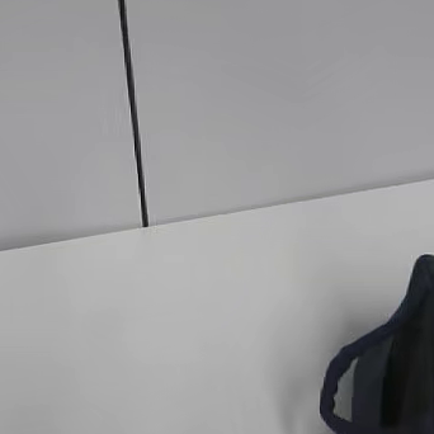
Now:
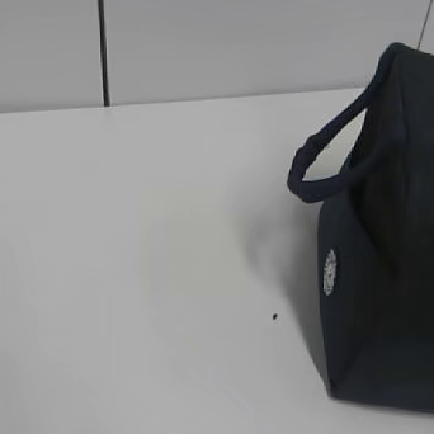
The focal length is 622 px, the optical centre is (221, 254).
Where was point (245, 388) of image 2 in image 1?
out of view
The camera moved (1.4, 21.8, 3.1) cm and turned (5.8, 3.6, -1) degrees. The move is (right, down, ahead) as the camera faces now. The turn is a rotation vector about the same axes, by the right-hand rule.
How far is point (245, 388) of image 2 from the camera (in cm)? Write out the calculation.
In image 1: out of view, so can't triangulate
Depth ~ 39.6 cm
